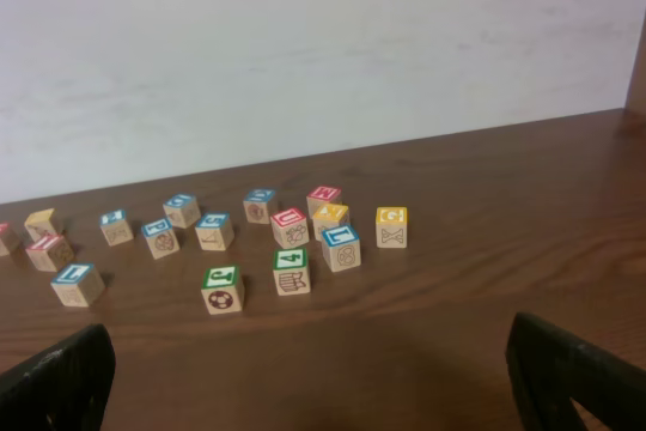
**how wide is the block at (223, 283), more than 1cm?**
Yes.

